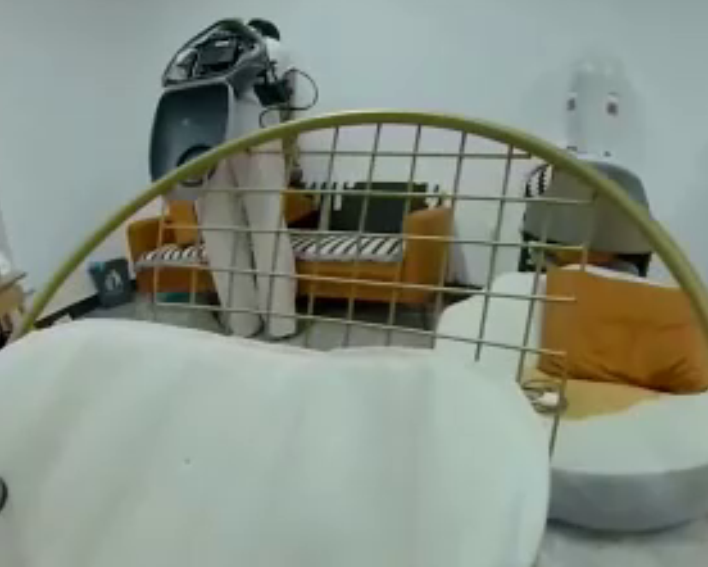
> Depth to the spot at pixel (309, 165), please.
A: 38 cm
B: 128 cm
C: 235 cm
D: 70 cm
C: 235 cm
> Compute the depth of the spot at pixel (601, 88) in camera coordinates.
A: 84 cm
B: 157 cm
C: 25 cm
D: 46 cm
B: 157 cm
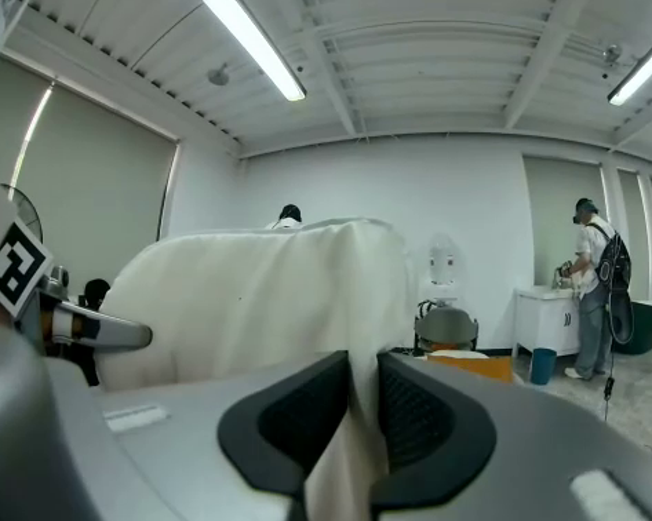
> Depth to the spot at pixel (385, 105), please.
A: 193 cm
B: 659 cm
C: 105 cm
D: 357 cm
A: 193 cm
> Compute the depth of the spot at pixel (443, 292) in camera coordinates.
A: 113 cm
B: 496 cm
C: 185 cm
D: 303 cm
C: 185 cm
